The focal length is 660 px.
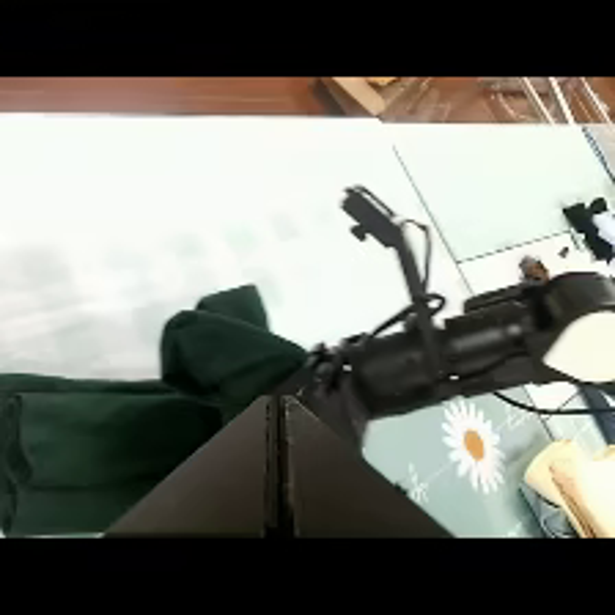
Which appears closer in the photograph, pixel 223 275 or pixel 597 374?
pixel 597 374

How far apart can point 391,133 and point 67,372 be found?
694 mm

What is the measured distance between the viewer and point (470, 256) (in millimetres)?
1025

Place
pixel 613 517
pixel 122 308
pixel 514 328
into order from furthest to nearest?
pixel 613 517
pixel 122 308
pixel 514 328

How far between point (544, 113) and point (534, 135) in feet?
7.875

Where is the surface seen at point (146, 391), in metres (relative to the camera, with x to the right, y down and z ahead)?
(-0.119, 0.063, 0.565)

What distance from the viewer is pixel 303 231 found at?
79.7 centimetres

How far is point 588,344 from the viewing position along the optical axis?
459mm

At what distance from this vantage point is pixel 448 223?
1.028m

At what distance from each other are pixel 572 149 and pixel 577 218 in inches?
10.58

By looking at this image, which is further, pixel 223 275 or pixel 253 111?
pixel 253 111

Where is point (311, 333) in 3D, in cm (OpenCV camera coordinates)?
(2.8, 1.7, 73.1)

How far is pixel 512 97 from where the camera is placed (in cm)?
349.5

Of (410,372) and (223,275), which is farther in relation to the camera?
(223,275)

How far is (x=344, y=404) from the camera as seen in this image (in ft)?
1.603

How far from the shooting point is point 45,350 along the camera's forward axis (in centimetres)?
53.3

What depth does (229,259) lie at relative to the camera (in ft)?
2.303

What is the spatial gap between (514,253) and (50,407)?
33.80 inches

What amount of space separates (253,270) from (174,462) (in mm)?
246

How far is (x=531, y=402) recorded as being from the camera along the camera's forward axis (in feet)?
3.134

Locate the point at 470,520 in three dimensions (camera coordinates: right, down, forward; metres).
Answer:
(0.213, 0.234, 0.763)

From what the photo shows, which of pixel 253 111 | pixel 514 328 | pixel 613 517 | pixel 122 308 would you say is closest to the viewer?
pixel 514 328

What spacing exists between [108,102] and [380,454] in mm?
1447
